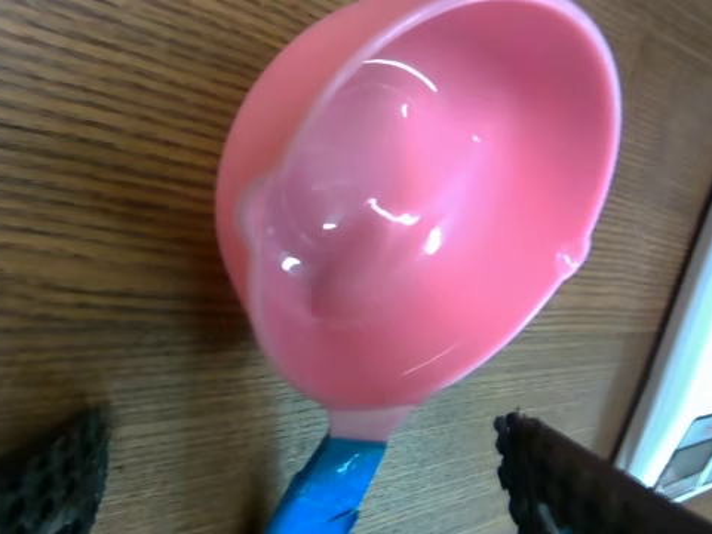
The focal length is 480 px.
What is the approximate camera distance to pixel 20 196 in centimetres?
7.4

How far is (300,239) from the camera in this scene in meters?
0.099

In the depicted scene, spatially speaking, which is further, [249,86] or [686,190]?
[686,190]

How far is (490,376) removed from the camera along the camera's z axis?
163mm

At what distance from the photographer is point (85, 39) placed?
74 mm

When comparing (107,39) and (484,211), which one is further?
(484,211)

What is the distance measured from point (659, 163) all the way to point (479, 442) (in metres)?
0.122

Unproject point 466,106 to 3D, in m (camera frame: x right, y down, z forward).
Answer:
(0.022, -0.033, 0.100)

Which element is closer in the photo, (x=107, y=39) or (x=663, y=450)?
(x=107, y=39)

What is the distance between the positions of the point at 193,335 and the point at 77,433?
0.028m

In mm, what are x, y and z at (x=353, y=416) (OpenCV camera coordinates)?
(-1, 28, 89)

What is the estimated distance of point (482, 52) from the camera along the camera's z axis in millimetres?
87

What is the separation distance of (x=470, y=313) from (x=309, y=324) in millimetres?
35

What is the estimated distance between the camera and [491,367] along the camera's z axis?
0.162m

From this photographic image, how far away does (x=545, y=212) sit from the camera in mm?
102

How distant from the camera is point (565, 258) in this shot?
0.330ft
